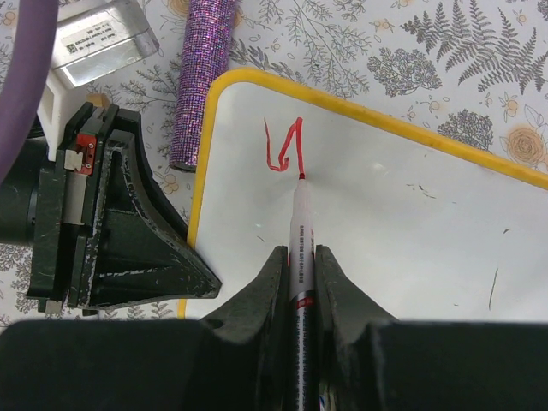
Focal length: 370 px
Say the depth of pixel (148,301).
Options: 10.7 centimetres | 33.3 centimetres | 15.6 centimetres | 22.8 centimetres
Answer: 22.8 centimetres
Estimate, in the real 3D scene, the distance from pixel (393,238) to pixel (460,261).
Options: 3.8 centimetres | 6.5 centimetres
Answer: 3.8 centimetres
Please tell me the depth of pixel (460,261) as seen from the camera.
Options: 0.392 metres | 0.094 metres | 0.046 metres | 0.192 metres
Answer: 0.192 metres
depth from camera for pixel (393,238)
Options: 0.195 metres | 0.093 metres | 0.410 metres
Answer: 0.195 metres
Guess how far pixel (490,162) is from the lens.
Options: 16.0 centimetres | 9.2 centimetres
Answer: 16.0 centimetres
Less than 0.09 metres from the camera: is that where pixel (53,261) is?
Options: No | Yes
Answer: No
